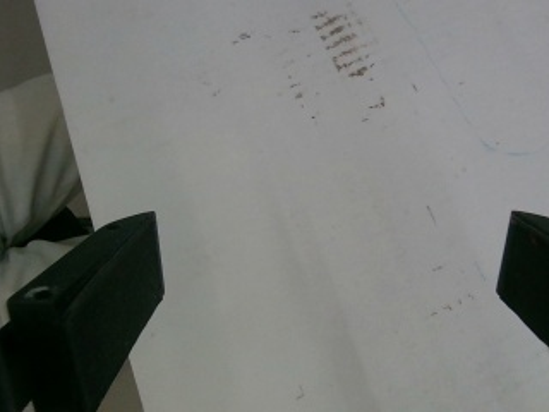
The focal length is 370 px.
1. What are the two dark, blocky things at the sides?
They are the jaws of a gripper.
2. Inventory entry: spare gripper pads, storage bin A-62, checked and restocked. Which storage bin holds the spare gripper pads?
The spare gripper pads are in storage bin A-62.
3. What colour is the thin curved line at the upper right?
The thin curved line is light blue.
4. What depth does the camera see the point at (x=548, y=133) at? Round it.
28 cm
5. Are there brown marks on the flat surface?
Yes, there are several.
